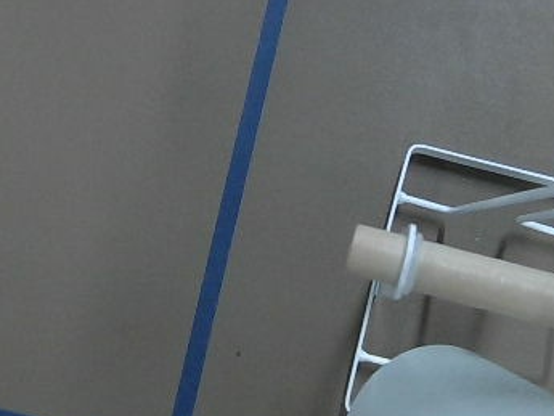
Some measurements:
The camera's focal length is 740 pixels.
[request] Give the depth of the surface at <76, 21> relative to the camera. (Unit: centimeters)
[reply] It's roughly 39.4 cm from the lens.
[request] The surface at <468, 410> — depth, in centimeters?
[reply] The depth is 21.7 cm.
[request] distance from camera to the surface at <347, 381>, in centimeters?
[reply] 35.2 cm or so.
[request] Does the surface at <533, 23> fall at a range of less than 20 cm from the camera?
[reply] no
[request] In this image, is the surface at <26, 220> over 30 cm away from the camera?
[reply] yes
